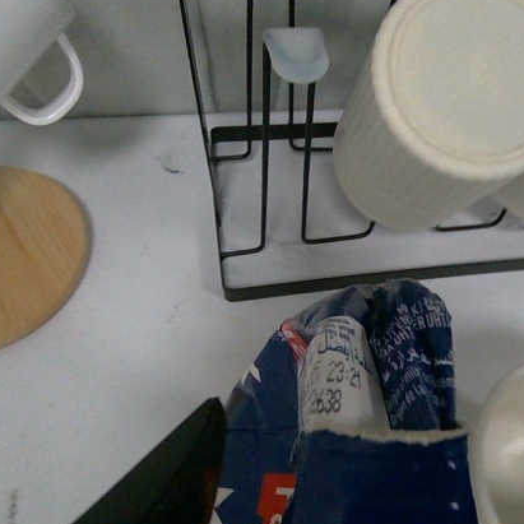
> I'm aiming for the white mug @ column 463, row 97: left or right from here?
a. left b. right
b
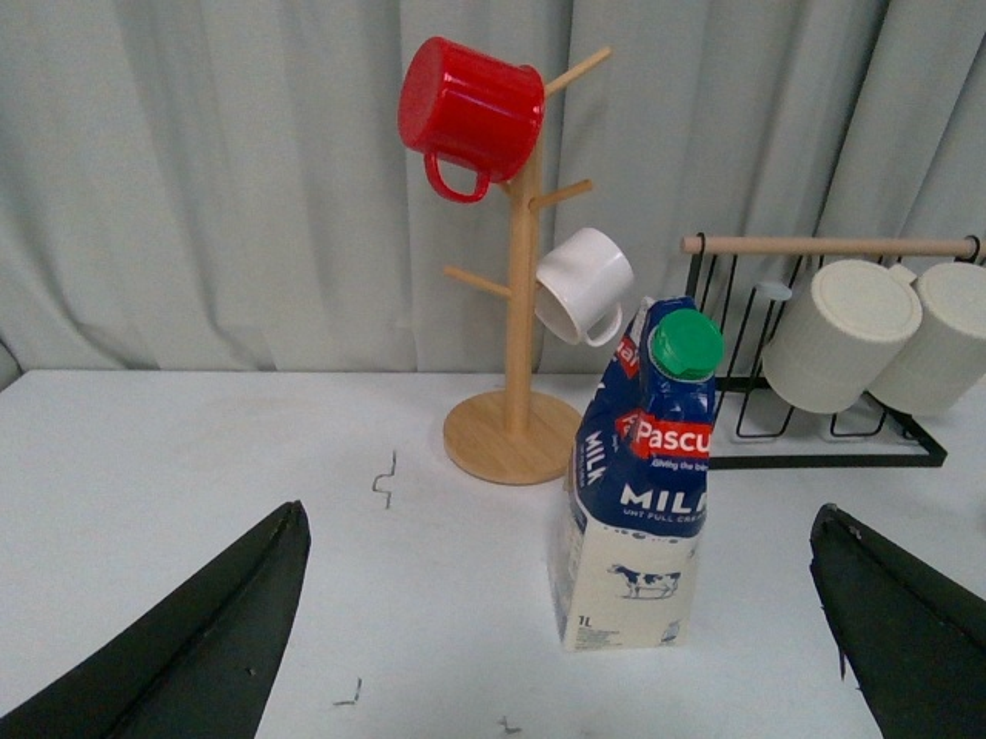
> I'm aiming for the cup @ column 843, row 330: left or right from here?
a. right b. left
a
